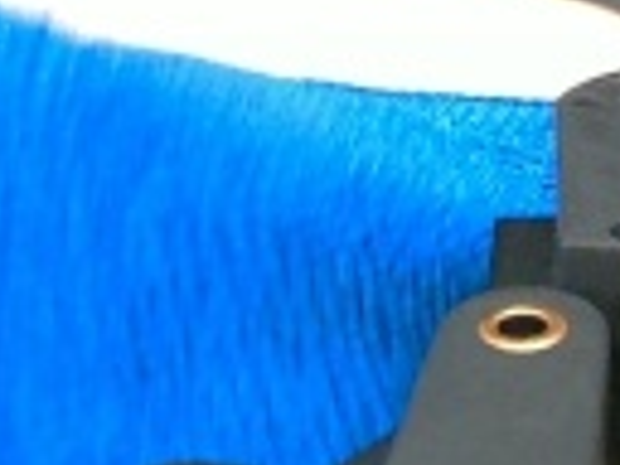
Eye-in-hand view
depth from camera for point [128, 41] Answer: 374mm
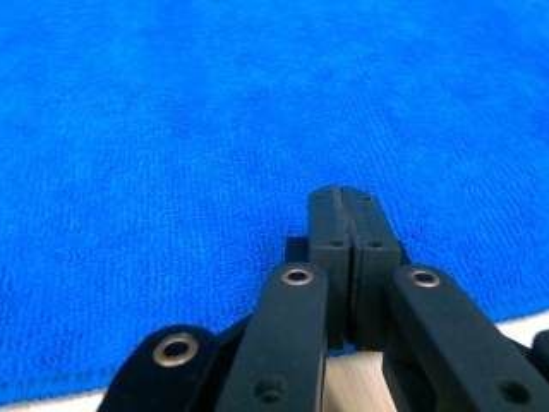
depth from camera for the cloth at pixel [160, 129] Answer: 160mm
